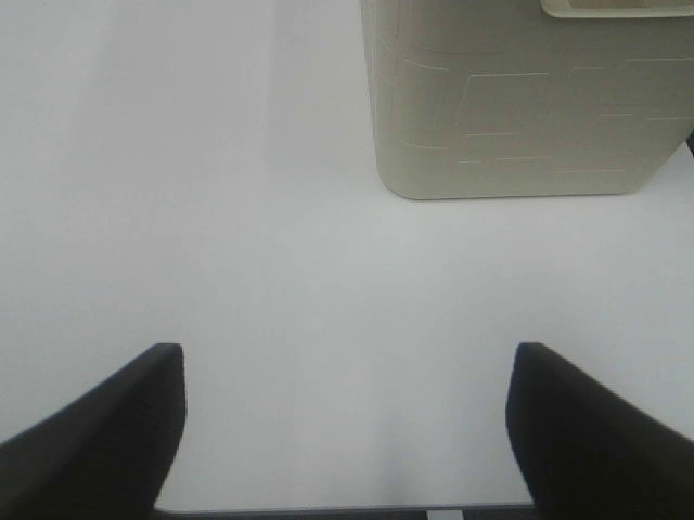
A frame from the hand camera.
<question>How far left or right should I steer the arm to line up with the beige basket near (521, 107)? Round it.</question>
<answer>right 11 centimeters</answer>
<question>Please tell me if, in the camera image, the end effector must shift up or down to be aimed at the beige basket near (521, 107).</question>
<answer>up</answer>
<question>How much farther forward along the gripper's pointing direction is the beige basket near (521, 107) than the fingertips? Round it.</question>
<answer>about 23 centimeters</answer>
